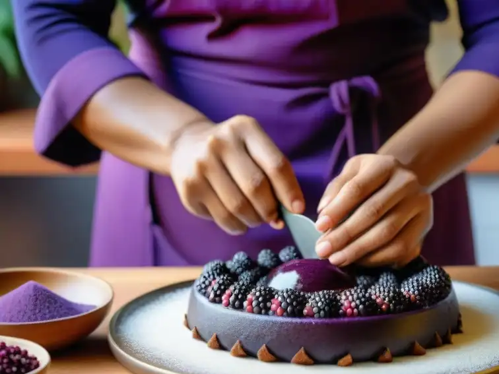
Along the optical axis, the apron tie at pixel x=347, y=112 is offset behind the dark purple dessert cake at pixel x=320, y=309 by 0.37 meters.
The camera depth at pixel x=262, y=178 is 1.22 meters.
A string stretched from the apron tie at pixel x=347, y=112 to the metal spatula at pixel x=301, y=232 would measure 0.25 meters.
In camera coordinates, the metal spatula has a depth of 1.27 meters.
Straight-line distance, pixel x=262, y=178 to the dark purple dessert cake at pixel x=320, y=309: 0.16 meters.
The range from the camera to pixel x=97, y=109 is 1.38 meters.
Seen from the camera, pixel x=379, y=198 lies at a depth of 1.22 meters.
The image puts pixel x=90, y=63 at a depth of 1.39 meters.
